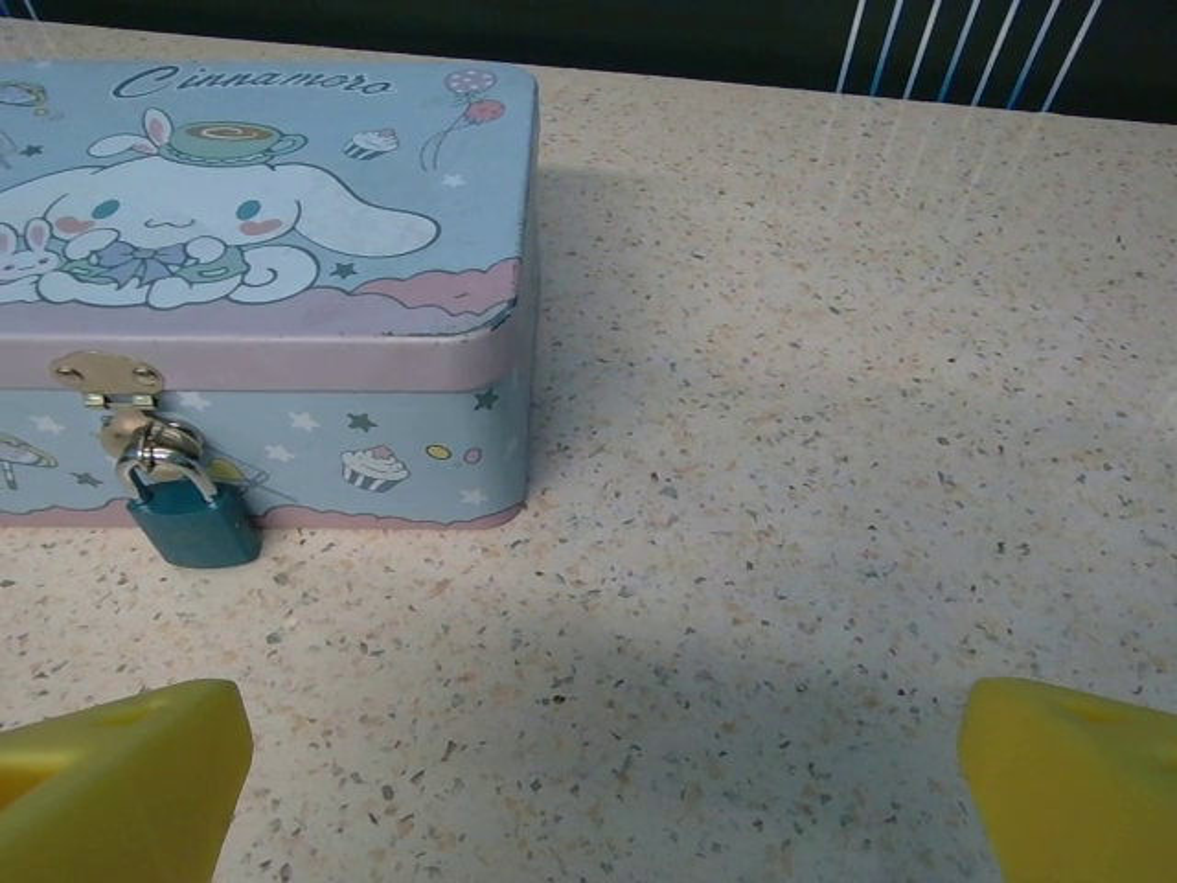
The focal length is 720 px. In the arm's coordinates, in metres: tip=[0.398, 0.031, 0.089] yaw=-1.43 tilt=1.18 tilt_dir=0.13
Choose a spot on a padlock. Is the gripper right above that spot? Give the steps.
Padlock: pixel (188, 525)
Spot straight below the gripper: (591, 856)
Gap right in the image ≈ -0.101 m
Gap up in the image ≈ 0.069 m
Image right, in the arm's axes = (cos(yaw), sin(yaw)) = (cos(-1.43), sin(-1.43)) = (0.140, -0.990)
Image up, in the arm's axes = (-sin(yaw), cos(yaw)) = (0.990, 0.140)
Move = gap right × image right + gap up × image up = -0.101 × (0.140, -0.990) + 0.069 × (0.990, 0.140) = (0.054, 0.110) m
New position = tip + move = (0.398, 0.031) + (0.054, 0.110) = (0.452, 0.141) m
Distance to move = √(0.054² + 0.110²) = 0.123 m
Lined up (within 0.02 m)? 0.123 ≥ 0.02, so no
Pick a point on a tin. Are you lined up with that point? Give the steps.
Tin: pixel (276, 221)
Spot straight below the gripper: (591, 856)
Gap right in the image ≈ -0.077 m
Gap up in the image ≈ 0.119 m
Image right, in the arm's axes = (cos(yaw), sin(yaw)) = (cos(-1.43), sin(-1.43)) = (0.140, -0.990)
Image up, in the arm's axes = (-sin(yaw), cos(yaw)) = (0.990, 0.140)
Move = gap right × image right + gap up × image up = -0.077 × (0.140, -0.990) + 0.119 × (0.990, 0.140) = (0.107, 0.093) m
New position = tip + move = (0.398, 0.031) + (0.107, 0.093) = (0.505, 0.124) m
Distance to move = √(0.107² + 0.093²) = 0.142 m
Lined up (within 0.02 m)? 0.142 ≥ 0.02, so no
